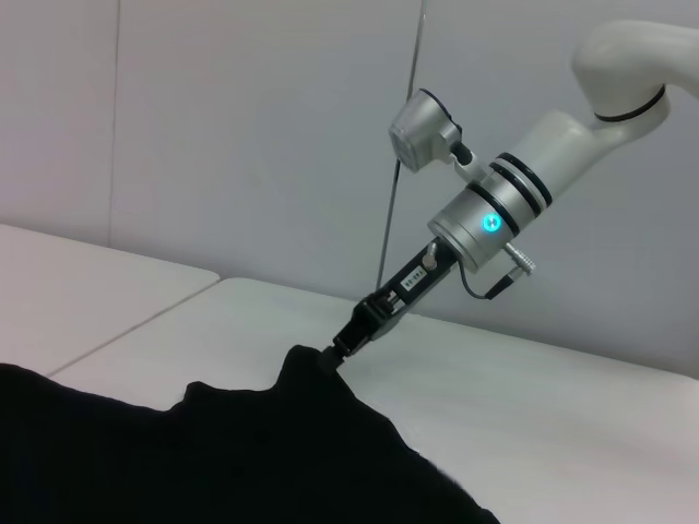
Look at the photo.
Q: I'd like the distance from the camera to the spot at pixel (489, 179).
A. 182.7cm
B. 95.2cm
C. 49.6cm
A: C
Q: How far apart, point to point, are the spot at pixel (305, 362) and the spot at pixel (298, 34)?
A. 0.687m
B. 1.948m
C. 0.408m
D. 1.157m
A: C
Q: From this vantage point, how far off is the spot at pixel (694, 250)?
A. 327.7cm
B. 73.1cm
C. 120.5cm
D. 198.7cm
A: B
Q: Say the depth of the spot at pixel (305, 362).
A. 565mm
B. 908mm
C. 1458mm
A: A
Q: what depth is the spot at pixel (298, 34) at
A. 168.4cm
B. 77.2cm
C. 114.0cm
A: B
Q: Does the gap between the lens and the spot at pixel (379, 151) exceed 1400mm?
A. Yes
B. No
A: B
